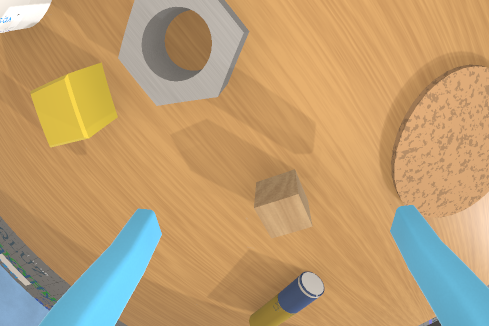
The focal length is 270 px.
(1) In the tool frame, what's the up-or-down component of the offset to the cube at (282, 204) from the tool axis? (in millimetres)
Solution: 9 millimetres up
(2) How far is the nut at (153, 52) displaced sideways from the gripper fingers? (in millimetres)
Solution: 44 millimetres to the left
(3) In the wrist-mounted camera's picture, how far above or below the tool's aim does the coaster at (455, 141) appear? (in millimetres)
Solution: 30 millimetres up
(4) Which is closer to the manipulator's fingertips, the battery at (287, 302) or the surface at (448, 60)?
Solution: the battery at (287, 302)
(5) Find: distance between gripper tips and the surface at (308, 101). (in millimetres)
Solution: 53 millimetres
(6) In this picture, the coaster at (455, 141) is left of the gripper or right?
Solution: right
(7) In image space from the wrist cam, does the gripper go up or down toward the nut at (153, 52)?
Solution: up
